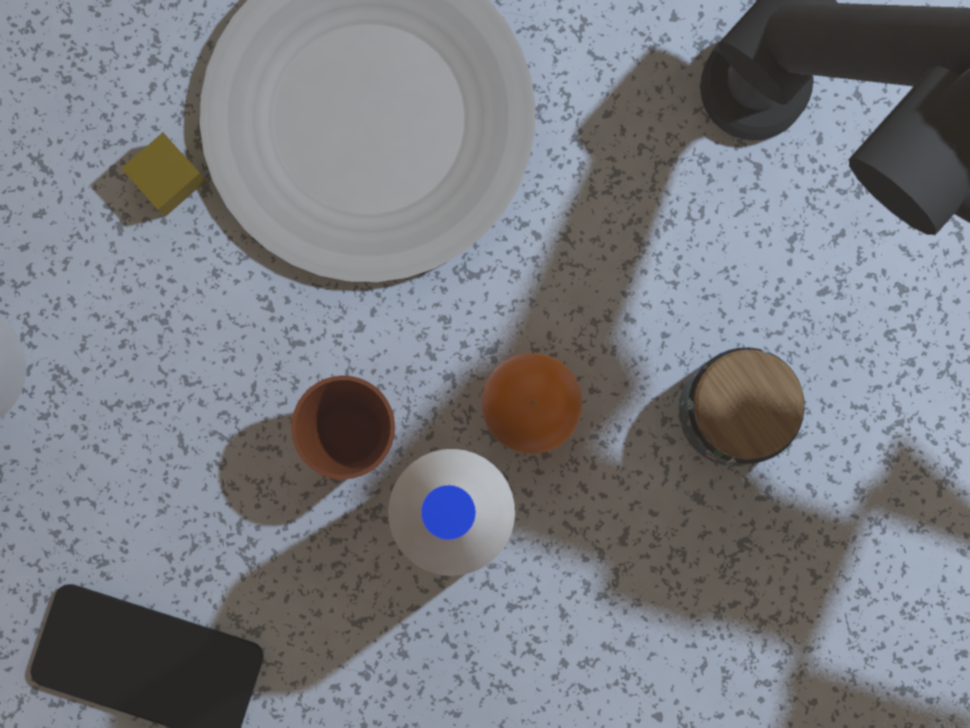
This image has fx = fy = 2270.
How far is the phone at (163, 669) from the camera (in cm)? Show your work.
Real size ≈ 14.7 cm
Endpoints: (43, 630), (250, 697)
Size in pixels = √((250 − 43)² + (697 − 630)²) = 218 px
Distance = focal length × real size / size in pixels = 2270 × 14.7 / 218 = 153.1 cm
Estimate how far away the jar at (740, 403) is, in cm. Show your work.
Real size ≈ 7.4 cm
Endpoints: (730, 350), (752, 463)
Size in pixels = √((752 − 730)² + (463 − 350)²) = 115 px
Distance = focal length × real size / size in pixels = 2270 × 7.4 / 115 = 146.1 cm
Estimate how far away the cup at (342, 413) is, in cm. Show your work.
Real size ≈ 6.7 cm
Endpoints: (342, 375), (342, 479)
Size in pixels = 479 − 375 = 104 px
Distance = focal length × real size / size in pixels = 2270 × 6.7 / 104 = 146.2 cm
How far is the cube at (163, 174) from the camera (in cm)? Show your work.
Real size ≈ 4.4 cm
Endpoints: (142, 150), (185, 198)
Size in pixels = √((185 − 142)² + (198 − 150)²) = 64 px
Distance = focal length × real size / size in pixels = 2270 × 4.4 / 64 = 156.1 cm
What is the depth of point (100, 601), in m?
1.537
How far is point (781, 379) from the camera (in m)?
1.458
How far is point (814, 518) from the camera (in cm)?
154.9
